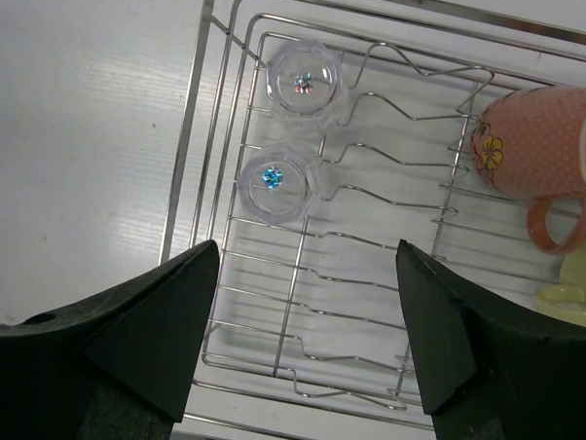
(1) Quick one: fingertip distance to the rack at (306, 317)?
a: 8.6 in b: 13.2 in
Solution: a
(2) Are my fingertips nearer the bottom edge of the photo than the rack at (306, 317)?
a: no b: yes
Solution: a
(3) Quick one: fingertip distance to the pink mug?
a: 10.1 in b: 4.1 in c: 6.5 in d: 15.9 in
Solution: c
